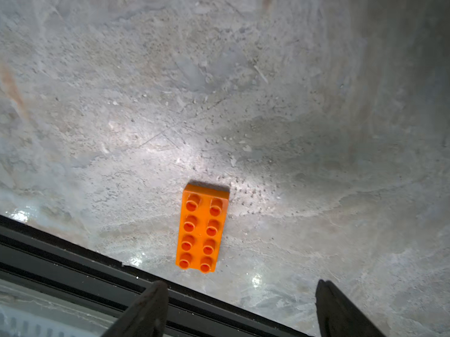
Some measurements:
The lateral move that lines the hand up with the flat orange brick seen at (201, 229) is 28mm to the left.
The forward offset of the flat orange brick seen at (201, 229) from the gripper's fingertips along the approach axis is 54mm.
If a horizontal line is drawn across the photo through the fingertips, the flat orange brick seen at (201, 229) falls above it.
